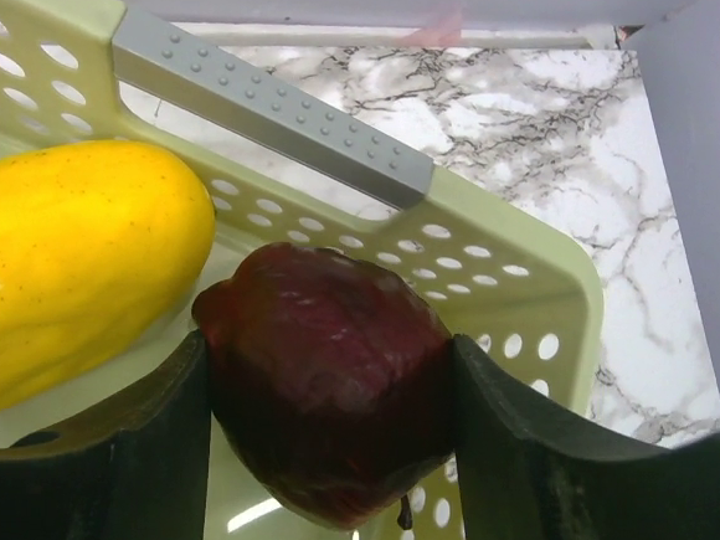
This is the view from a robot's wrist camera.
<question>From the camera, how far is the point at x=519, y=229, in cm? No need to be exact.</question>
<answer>14 centimeters</answer>
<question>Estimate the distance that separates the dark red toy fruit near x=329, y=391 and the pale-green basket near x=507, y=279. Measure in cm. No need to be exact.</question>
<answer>8 centimeters</answer>
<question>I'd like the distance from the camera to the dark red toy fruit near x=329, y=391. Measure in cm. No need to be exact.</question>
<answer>11 centimeters</answer>
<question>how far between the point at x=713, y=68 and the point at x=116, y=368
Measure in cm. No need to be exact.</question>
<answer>34 centimeters</answer>
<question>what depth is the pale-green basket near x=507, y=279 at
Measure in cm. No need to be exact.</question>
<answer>16 centimeters</answer>
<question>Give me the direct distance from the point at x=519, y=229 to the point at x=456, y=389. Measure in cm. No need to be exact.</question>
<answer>5 centimeters</answer>
